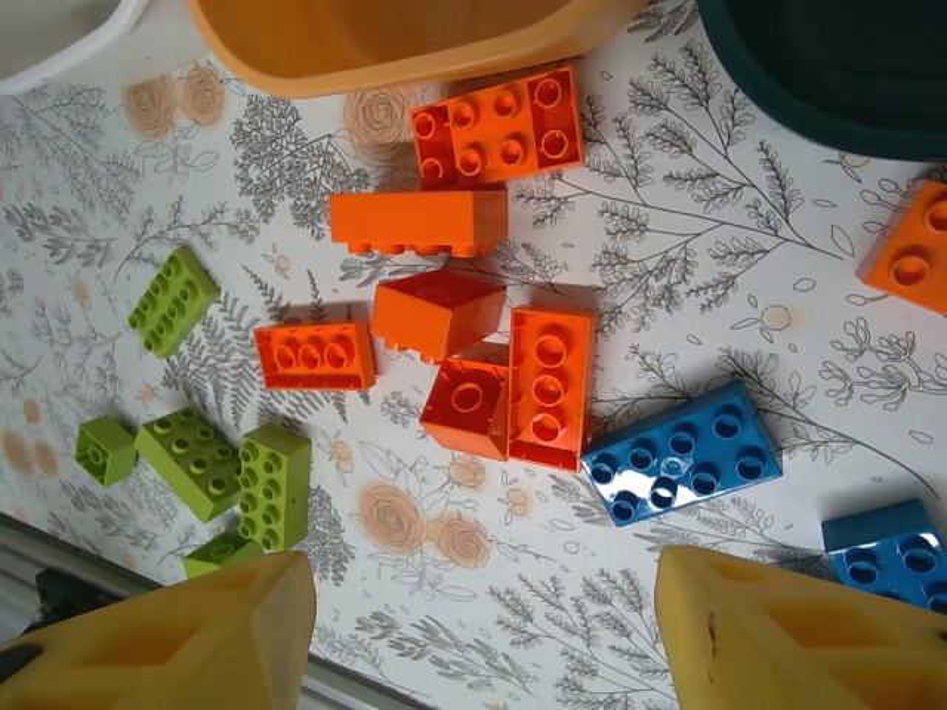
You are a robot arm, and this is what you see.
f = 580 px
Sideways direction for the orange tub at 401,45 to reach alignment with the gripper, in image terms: right.
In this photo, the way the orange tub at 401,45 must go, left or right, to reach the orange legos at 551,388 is right.
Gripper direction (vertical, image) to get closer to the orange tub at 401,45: up.
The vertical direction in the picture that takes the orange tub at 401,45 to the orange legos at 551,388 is down.
